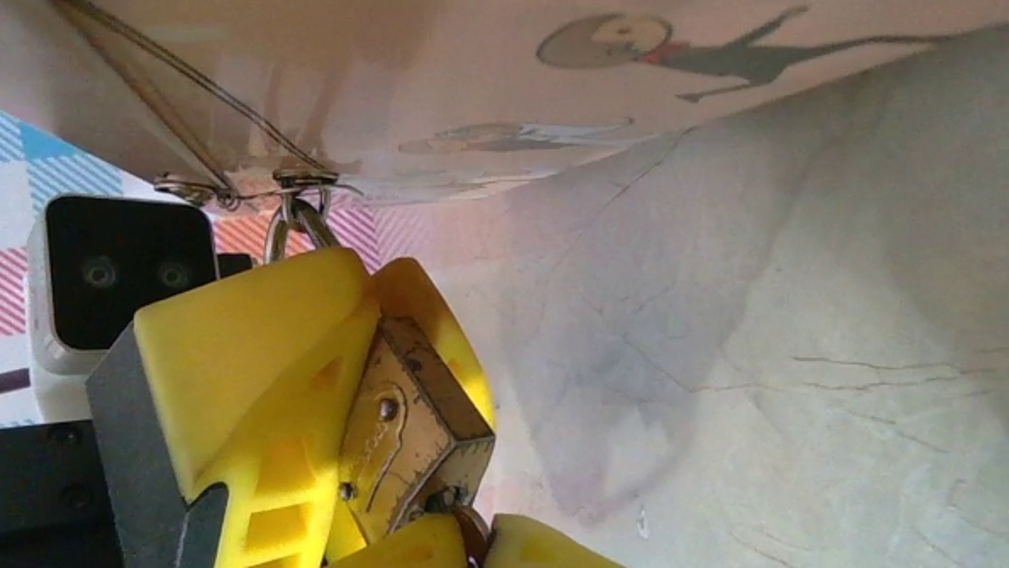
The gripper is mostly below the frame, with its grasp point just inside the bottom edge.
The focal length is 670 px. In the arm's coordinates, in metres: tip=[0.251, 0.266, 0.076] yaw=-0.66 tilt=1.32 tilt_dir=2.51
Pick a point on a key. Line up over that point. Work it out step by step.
Key: pixel (467, 524)
Going straight down, the gripper lands at: (853, 471)
Gap right in the image ≈ 0.002 m
Gap up in the image ≈ 0.008 m (as if seen from straight overhead; perspective puts the point's pixel below the landing spot)
Image right, in the arm's axes = (cos(yaw), sin(yaw)) = (cos(-0.66), sin(-0.66)) = (0.790, -0.613)
Image up, in the arm's axes = (-sin(yaw), cos(yaw)) = (0.613, 0.790)
Move = gap right × image right + gap up × image up = 0.002 × (0.790, -0.613) + 0.008 × (0.613, 0.790) = (0.006, 0.005) m
Target = tip + move = (0.251, 0.266) + (0.006, 0.005) = (0.257, 0.271) m
Distance to move = √(0.006² + 0.005²) = 0.008 m
Lined up to begin with (within 0.02 m)? 0.008 < 0.02, so yes
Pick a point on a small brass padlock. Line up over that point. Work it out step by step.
Small brass padlock: pixel (409, 436)
Going straight down, the gripper lands at: (853, 471)
Gap right in the image ≈ -0.012 m
Gap up in the image ≈ 0.014 m
Image right, in the arm's axes = (cos(yaw), sin(yaw)) = (cos(-0.66), sin(-0.66)) = (0.790, -0.613)
Image up, in the arm's axes = (-sin(yaw), cos(yaw)) = (0.613, 0.790)
Move = gap right × image right + gap up × image up = -0.012 × (0.790, -0.613) + 0.014 × (0.613, 0.790) = (-0.001, 0.018) m
Target = tip + move = (0.251, 0.266) + (-0.001, 0.018) = (0.250, 0.284) m
Distance to move = √((-0.001)² + 0.018²) = 0.018 m
Lined up to begin with (within 0.02 m)? 0.018 < 0.02, so yes
